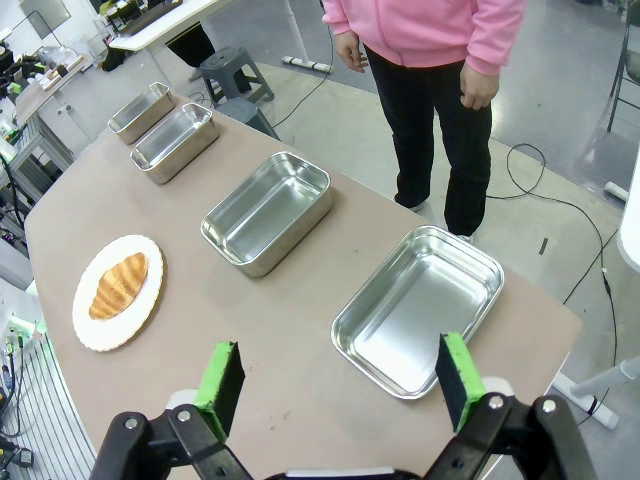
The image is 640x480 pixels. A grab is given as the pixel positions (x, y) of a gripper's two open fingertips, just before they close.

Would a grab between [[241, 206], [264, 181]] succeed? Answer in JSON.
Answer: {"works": false, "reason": "too_narrow"}

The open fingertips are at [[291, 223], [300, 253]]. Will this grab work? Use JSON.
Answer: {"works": true}

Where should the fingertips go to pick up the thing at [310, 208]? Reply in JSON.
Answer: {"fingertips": [[211, 265], [234, 239]]}

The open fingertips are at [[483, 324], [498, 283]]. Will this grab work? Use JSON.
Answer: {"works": false, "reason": "too_narrow"}

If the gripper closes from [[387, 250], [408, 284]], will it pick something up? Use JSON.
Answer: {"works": true}

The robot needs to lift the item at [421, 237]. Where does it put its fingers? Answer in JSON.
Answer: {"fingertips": [[434, 267], [467, 239]]}

